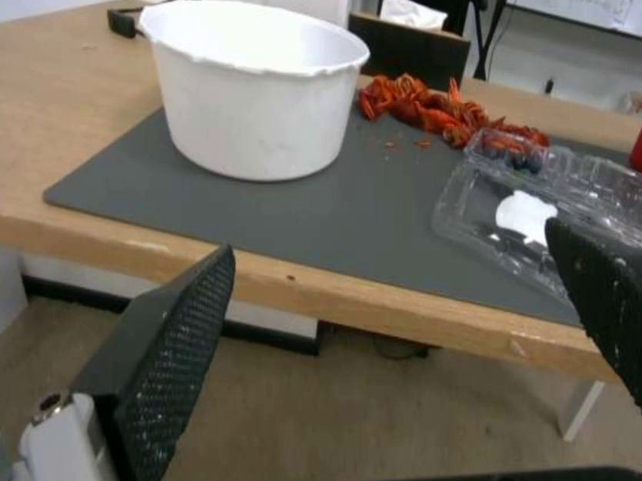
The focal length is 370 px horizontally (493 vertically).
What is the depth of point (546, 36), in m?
2.649
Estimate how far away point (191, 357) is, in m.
0.091
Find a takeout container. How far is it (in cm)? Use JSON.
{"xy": [257, 79], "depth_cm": 30.1}
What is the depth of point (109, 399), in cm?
6.7
